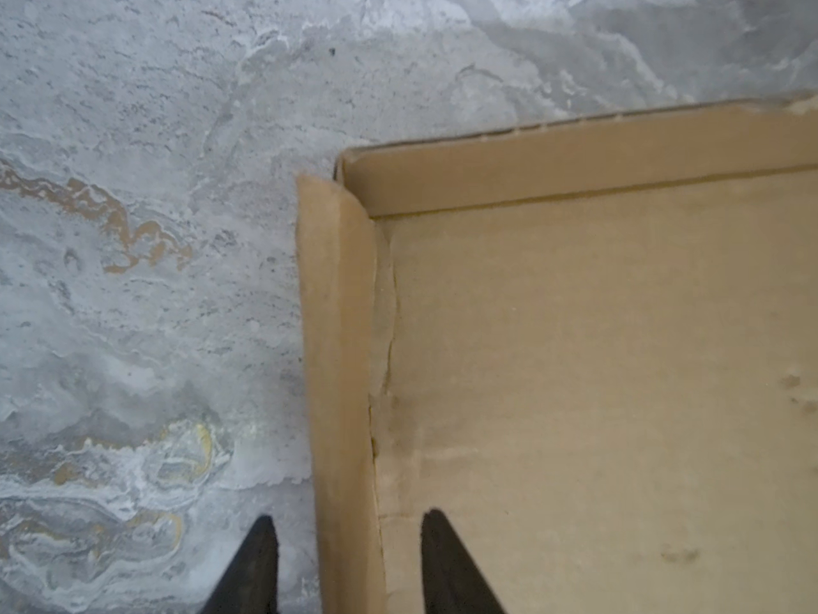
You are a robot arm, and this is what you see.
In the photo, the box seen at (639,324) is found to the right of the gripper.
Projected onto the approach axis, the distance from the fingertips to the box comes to 5 centimeters.
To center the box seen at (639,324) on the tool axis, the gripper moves 9 centimeters right and 2 centimeters up.
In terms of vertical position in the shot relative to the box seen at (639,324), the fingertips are further down.
